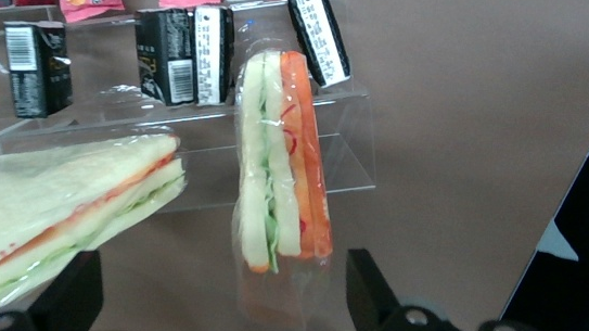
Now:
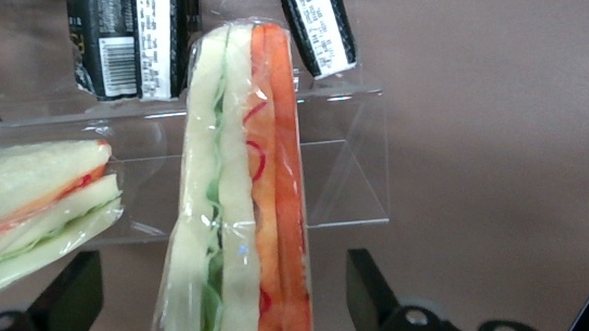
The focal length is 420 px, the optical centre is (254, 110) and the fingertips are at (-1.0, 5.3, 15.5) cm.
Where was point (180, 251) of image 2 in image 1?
[249, 197]
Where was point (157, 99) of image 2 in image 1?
[210, 104]
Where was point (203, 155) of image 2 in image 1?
[256, 139]
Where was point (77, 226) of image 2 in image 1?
[156, 195]
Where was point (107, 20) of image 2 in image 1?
[174, 48]
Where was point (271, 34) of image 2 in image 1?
[294, 58]
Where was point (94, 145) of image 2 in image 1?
[167, 138]
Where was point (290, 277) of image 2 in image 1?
[316, 210]
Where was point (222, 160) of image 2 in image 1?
[269, 142]
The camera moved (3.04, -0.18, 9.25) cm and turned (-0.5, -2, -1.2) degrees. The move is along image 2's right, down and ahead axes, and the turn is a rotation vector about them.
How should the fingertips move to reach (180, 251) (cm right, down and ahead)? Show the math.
Same point in image 1: (249, 197)
Lens distortion: small
Corrected for the turn = (249, 197) rotated by (0.5, 2, 1.2) degrees = (262, 193)
Shift in x = 262 − 180 = 82 px
Pixels from centre = 262 − 254 = 8 px
Depth = (focal length × move right − pixels from centre × move ahead) ÷ shift = (420 × 3.04 − 8 × 9.25) ÷ 82 = (1276.8 − 74) ÷ 82 = 1202.8 ÷ 82 = 14.7 cm
Right of the camera = (x − centre x) × depth ÷ focal length = (180 − 254) × 14.7 ÷ 420 = -2.6 cm
Down from the camera = (y − centre y) × depth ÷ focal length = (251 − 110) × 14.7 ÷ 420 = 4.9 cm
From the fingertips = (right, down, depth) − fingertips = (-2.6, 4.9, 14.7) − (-1.0, 5.3, 15.5) = (-1.6, -0.4, -0.8) cm
Between the fingers? yes
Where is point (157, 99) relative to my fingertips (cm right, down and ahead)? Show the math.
Same point in image 1: (210, 104)
Lens distortion: small
Corrected for the turn = (210, 104) rotated by (0.5, 2, 1.2) degrees = (225, 100)
Shift in x = 225 − 157 = 68 px
Pixels from centre = 225 − 254 = -29 px
Depth = (focal length × move right − pixels from centre × move ahead) ÷ shift = (420 × 3.04 − (-29) × 9.25) ÷ 68 = (1276.8 − (-268.25)) ÷ 68 = 1545.05 ÷ 68 = 22.7 cm
Right of the camera = (x − centre x) × depth ÷ focal length = (157 − 254) × 22.7 ÷ 420 = -5.2 cm
Down from the camera = (y − centre y) × depth ÷ focal length = (99 − 110) × 22.7 ÷ 420 = -0.6 cm
From the fingertips = (right, down, depth) − fingertips = (-5.2, -0.6, 22.7) − (-1.0, 5.3, 15.5) = (-4.2, -5.9, 7.2) cm
Between the fingers? no
